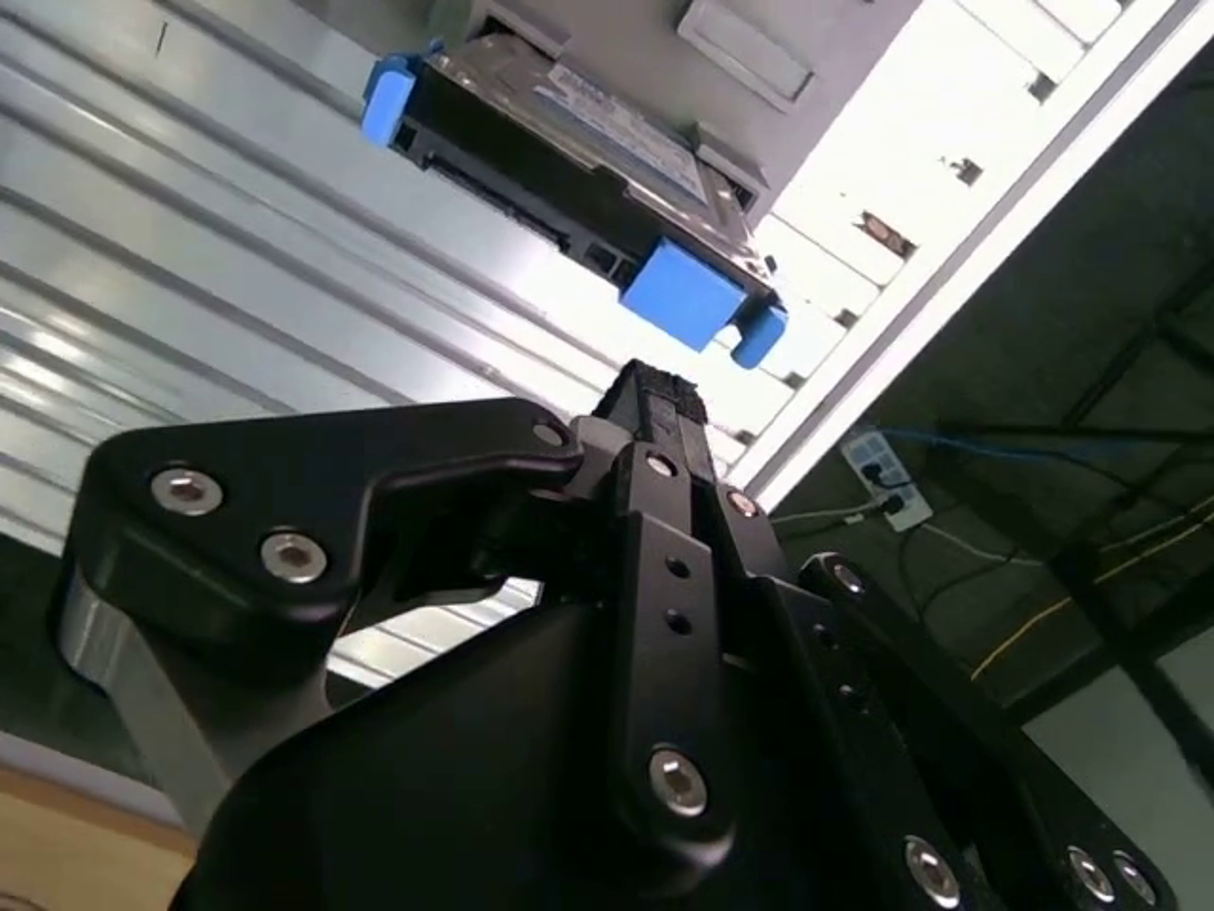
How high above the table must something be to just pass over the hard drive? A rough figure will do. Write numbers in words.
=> one hundred sixty-five millimetres
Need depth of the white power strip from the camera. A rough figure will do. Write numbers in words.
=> one thousand three hundred twenty-seven millimetres
